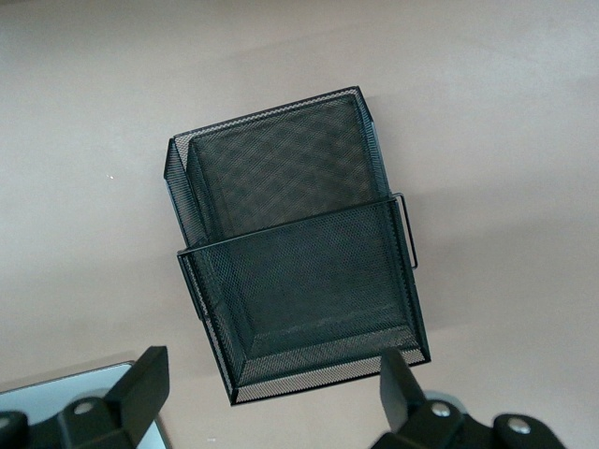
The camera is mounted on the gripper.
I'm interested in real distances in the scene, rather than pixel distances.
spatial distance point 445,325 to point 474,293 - 6.9 centimetres
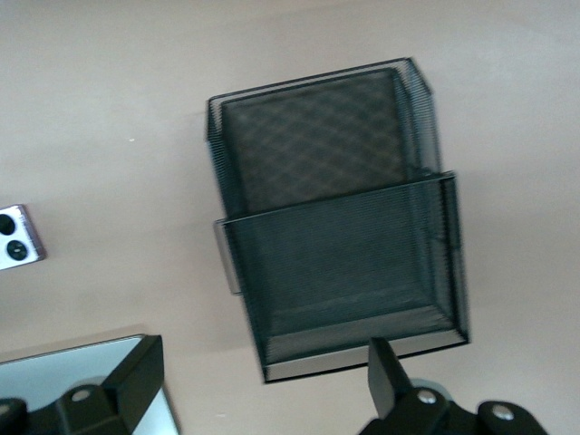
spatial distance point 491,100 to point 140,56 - 48.6 centimetres
